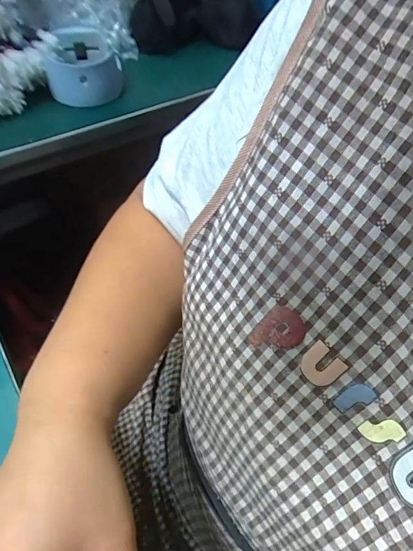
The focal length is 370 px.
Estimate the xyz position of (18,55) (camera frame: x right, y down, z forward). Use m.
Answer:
(-0.255, -0.299, 0.503)

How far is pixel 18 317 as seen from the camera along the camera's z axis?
0.784 m

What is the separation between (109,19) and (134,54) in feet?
0.221

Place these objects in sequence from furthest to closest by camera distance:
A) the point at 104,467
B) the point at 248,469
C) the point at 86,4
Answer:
the point at 86,4, the point at 248,469, the point at 104,467

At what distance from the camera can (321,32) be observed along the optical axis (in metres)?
0.186

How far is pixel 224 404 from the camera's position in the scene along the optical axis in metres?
0.230

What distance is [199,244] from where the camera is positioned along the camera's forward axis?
0.251m

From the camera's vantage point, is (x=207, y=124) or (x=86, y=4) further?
(x=86, y=4)

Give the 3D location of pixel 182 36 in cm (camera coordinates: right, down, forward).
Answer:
(-4.2, -41.7, 64.5)

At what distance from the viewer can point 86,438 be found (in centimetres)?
19.5

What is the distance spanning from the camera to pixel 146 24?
2.123ft

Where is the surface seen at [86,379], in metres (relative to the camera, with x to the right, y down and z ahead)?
(-0.070, 0.060, 0.215)

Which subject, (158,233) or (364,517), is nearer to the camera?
(364,517)

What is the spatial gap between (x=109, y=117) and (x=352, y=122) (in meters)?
0.440

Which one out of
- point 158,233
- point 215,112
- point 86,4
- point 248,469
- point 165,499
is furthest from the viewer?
point 86,4

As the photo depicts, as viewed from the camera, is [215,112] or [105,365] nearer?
[105,365]

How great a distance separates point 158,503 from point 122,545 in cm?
29.9

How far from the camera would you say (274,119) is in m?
0.199

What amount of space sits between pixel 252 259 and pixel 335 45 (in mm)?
114

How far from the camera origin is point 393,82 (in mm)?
170

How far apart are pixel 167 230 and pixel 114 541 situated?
0.206 meters

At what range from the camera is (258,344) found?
0.204 m

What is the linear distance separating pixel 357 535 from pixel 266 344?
3.83 inches
